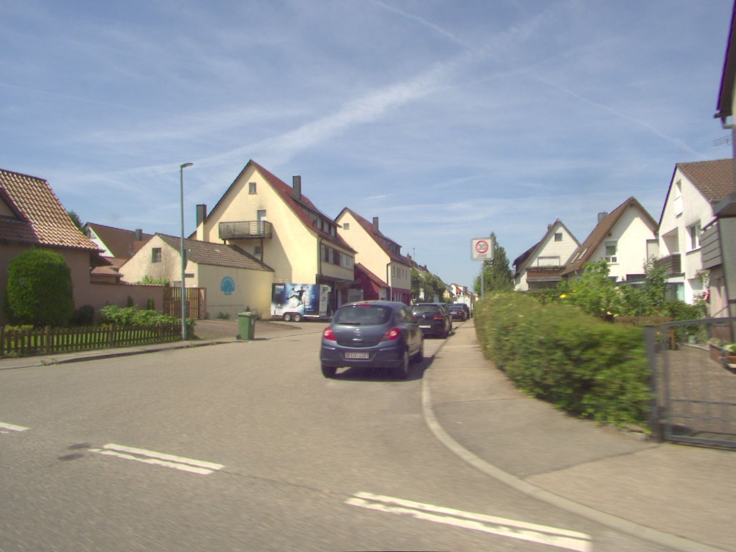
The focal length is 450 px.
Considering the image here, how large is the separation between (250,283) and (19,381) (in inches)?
949

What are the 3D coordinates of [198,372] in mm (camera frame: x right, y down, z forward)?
(-3609, 1990, 9819)

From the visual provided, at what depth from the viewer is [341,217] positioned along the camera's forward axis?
5189 centimetres

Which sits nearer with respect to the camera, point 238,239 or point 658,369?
point 658,369

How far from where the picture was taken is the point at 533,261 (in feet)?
148

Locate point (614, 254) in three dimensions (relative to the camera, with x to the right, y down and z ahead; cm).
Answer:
(1927, -161, 3429)

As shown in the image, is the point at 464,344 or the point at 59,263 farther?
the point at 59,263

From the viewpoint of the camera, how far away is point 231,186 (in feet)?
120

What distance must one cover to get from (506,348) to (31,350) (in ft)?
40.1

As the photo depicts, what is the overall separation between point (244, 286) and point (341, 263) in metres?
13.0

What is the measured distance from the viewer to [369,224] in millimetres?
58417

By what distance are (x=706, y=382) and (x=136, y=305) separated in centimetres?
2296

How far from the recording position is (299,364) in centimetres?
1089

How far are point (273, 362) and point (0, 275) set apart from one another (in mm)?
12747

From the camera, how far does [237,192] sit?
3674 centimetres

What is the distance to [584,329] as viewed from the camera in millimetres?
4916

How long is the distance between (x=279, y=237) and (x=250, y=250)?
2.62 meters

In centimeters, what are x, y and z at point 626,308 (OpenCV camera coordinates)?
(846, 102, 1432)

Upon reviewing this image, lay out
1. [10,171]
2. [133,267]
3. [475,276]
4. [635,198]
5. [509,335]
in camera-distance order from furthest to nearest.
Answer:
1. [475,276]
2. [635,198]
3. [133,267]
4. [10,171]
5. [509,335]

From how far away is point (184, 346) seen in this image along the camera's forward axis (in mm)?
15243

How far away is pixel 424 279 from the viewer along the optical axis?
242 ft

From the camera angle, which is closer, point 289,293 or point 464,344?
point 464,344

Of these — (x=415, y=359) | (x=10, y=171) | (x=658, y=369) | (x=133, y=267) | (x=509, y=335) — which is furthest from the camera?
(x=133, y=267)
